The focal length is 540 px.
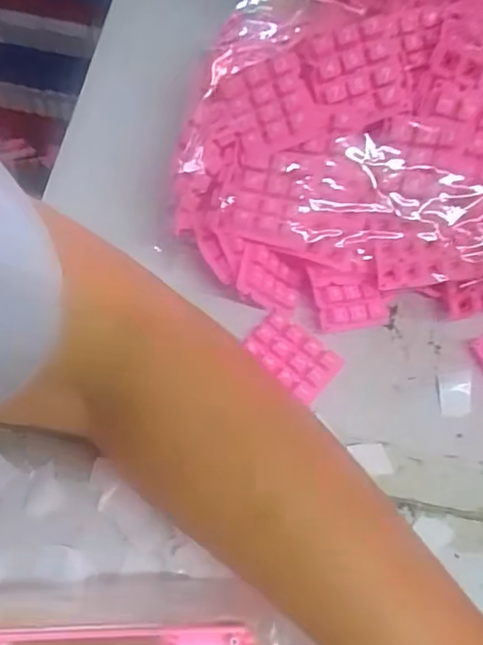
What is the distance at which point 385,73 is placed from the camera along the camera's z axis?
347 mm

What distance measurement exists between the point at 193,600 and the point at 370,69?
0.323 m

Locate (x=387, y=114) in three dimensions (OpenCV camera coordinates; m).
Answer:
(0.086, -0.123, 0.350)

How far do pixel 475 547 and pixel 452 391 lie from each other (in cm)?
9.7

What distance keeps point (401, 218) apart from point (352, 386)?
10.7cm

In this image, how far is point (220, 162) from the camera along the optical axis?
0.345 m

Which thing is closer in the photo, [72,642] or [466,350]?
[72,642]

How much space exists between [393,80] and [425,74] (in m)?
0.043

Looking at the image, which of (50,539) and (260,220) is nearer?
(50,539)

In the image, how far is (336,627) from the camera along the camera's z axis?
0.191 m

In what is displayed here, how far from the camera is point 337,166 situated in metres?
0.346

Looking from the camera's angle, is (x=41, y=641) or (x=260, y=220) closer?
(x=41, y=641)

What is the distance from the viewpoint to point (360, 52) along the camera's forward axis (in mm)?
353

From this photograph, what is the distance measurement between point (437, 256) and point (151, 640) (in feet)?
0.909

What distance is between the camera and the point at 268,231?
337mm

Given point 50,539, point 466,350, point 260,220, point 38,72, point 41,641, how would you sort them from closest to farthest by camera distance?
point 41,641 → point 50,539 → point 260,220 → point 466,350 → point 38,72

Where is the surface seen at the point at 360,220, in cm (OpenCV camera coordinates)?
(7.1, -6.0, 34.6)

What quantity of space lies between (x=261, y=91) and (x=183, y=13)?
544 mm

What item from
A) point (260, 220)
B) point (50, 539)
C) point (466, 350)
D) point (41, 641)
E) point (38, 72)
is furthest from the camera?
point (38, 72)

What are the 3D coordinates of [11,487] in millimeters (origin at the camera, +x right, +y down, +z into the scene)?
(-136, 98, 304)

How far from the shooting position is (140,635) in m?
0.246

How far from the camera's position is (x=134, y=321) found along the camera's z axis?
0.193 meters

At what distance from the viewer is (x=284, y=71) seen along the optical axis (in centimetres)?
34.8
